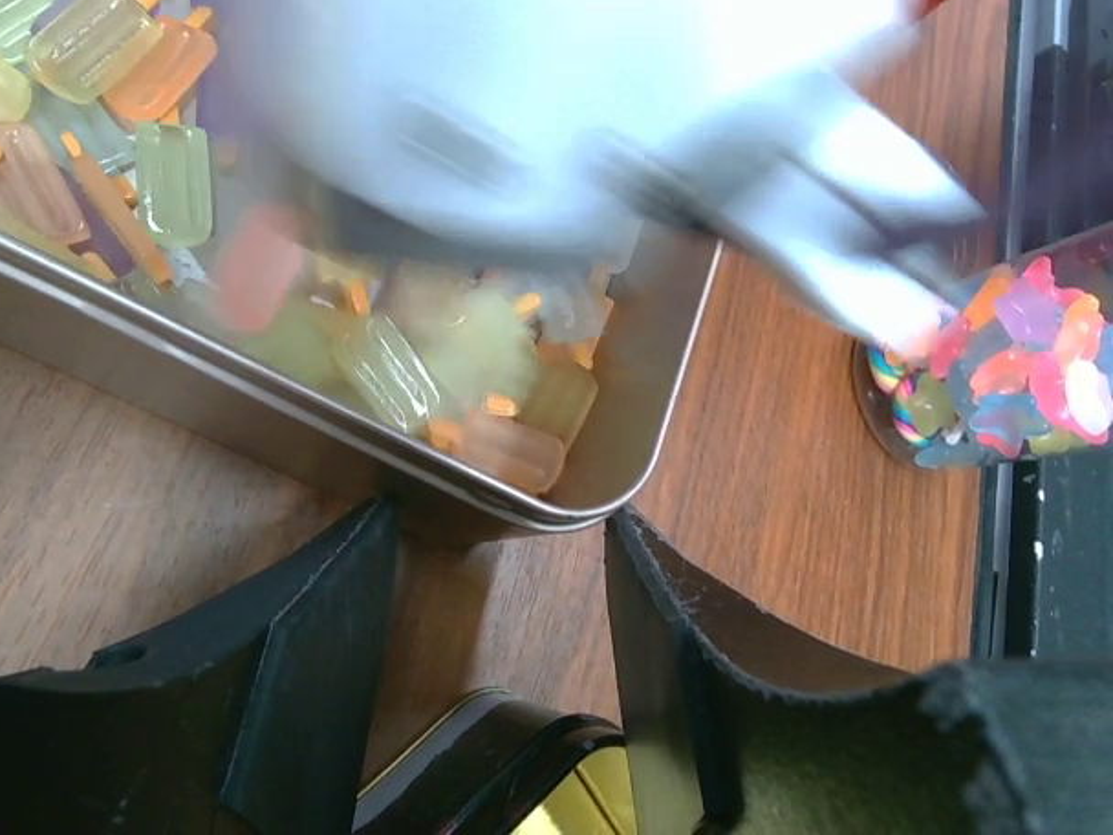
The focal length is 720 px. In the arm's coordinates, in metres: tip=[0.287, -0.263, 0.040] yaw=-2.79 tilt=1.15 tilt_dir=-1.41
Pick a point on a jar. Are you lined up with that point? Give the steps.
Jar: at (1005, 385)
Spot straight below the gripper: (499, 519)
Offset right in the image ≈ 0.158 m
Offset up in the image ≈ 0.045 m
Image right, in the arm's axes = (cos(yaw), sin(yaw)) = (cos(-2.79), sin(-2.79)) = (-0.939, -0.344)
Image up, in the arm's axes = (-sin(yaw), cos(yaw)) = (0.344, -0.939)
Move = offset right × image right + offset up × image up = 0.158 × (-0.939, -0.344) + 0.045 × (0.344, -0.939) = (-0.133, -0.097) m
New position = tip + move = (0.287, -0.263) + (-0.133, -0.097) = (0.154, -0.360) m
Length of the move = √((-0.133)² + (-0.097)²) = 0.165 m
Lined up (within 0.02 m)? 0.165 ≥ 0.02, so no
